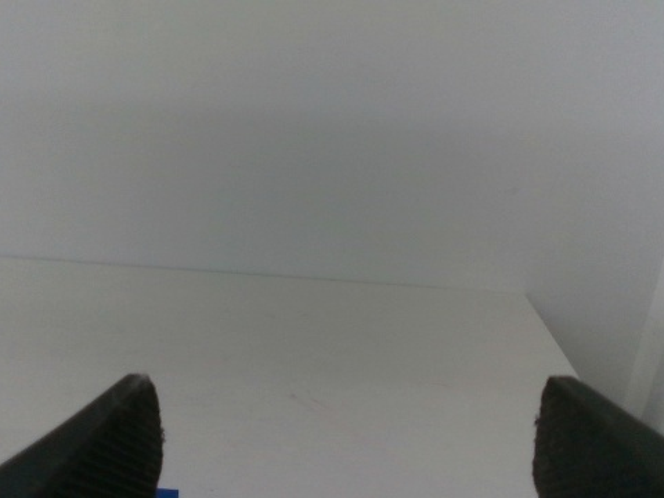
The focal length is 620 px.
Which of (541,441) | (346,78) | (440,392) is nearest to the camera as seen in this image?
(541,441)

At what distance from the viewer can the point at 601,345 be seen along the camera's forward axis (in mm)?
697

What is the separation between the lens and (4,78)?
0.599 metres

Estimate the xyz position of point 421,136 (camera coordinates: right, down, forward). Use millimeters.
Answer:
(87, -110, 616)

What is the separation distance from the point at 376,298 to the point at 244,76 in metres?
0.255

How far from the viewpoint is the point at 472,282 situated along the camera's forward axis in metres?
0.672

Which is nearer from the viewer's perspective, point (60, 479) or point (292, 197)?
point (60, 479)

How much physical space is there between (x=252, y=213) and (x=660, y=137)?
40.7 cm

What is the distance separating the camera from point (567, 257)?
662 mm

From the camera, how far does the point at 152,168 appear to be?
2.065ft

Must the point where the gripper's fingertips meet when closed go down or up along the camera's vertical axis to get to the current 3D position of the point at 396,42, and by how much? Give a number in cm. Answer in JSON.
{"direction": "up", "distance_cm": 22.5}

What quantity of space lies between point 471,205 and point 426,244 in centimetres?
6.0

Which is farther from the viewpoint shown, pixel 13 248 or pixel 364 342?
pixel 13 248

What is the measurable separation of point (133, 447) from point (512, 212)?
588 millimetres

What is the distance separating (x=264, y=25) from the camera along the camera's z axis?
0.580 metres

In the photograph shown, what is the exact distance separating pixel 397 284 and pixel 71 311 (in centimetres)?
32.7

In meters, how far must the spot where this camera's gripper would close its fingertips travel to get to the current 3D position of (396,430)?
0.335

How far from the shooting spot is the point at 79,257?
2.186 feet

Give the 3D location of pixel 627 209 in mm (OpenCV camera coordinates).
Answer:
(297, -40, 644)

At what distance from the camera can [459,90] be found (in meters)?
0.601

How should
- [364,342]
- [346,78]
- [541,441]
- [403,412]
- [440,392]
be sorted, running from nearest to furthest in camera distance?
[541,441], [403,412], [440,392], [364,342], [346,78]

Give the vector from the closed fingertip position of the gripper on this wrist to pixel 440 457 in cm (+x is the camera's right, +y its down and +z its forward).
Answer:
(6.8, 10.5, 29.6)

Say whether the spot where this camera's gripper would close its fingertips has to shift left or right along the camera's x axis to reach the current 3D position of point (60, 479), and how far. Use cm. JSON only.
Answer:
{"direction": "left", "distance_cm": 3.8}

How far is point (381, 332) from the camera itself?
0.571 m

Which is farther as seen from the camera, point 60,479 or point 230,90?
point 230,90

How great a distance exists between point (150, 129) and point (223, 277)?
0.553 ft

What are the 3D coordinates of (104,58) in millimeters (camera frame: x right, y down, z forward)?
(-217, -181, 591)
